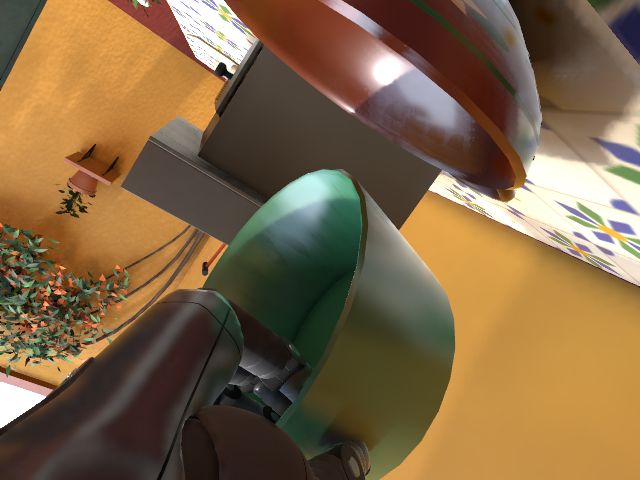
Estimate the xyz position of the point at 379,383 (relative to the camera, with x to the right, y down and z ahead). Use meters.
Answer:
(0.023, 0.056, 0.165)

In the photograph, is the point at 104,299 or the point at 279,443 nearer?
the point at 279,443

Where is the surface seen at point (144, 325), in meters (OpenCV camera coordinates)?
(-0.047, 0.023, 0.112)

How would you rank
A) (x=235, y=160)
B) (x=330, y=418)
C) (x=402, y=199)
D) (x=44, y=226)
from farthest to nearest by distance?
(x=44, y=226) → (x=402, y=199) → (x=235, y=160) → (x=330, y=418)

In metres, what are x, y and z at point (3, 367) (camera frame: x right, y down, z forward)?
(-2.139, 0.862, 2.839)

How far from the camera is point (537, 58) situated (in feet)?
0.549

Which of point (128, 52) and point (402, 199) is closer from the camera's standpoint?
point (402, 199)

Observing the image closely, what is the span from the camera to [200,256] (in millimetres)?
2800

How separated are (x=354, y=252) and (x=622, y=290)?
35.8 cm

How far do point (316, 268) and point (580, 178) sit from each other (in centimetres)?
17.8

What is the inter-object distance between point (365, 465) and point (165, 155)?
280 millimetres

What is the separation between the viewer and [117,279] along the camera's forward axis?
267.5 cm

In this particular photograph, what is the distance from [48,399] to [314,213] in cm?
20.0

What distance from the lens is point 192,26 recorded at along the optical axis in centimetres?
84.7

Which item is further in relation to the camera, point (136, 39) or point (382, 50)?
point (136, 39)

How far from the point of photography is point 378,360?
0.163 meters

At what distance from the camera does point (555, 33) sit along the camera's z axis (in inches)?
5.74

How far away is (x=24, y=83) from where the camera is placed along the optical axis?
234.7 cm

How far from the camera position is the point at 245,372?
17.0 cm

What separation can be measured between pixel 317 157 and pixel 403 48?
0.999 ft

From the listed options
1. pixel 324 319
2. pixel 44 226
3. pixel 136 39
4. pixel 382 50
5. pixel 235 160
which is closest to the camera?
pixel 382 50

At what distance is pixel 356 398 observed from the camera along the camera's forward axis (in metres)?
0.160

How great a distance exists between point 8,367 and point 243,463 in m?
3.335
